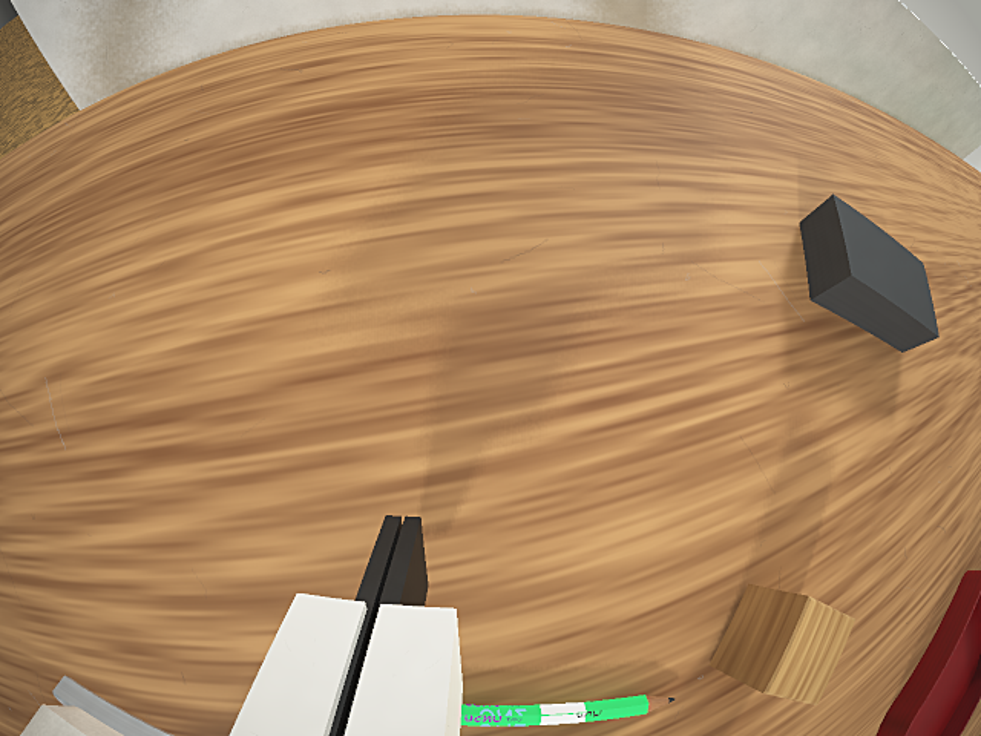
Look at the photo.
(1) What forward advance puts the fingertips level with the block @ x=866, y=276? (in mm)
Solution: 58 mm
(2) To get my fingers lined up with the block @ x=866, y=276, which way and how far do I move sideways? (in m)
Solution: right by 0.187 m
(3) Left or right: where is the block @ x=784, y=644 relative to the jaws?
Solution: right
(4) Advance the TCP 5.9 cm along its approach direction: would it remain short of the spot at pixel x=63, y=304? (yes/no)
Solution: no
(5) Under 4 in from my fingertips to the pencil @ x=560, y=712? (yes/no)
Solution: yes
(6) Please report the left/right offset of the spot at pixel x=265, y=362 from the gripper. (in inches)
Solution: left by 2.0 in
